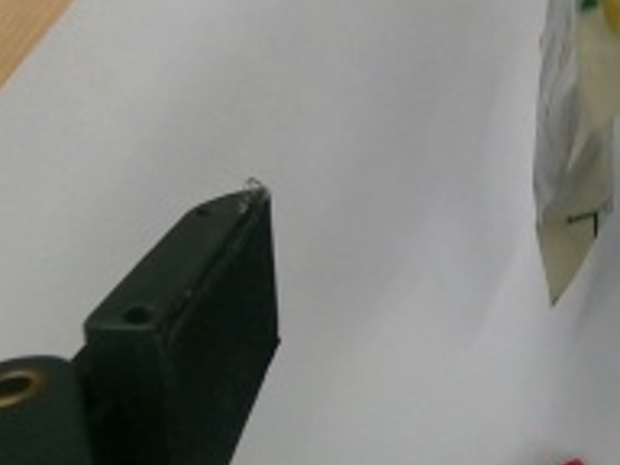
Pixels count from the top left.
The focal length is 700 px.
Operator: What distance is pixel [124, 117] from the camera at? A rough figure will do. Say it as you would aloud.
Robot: thirty-eight centimetres
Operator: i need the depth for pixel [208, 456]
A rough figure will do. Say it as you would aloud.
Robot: eight centimetres
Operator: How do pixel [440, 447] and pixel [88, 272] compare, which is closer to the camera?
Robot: pixel [440, 447]
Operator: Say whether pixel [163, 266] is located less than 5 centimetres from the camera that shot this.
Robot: no
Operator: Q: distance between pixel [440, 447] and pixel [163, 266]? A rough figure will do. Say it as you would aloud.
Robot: twenty-two centimetres
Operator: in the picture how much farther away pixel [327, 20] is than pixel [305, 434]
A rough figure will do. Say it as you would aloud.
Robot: eight centimetres
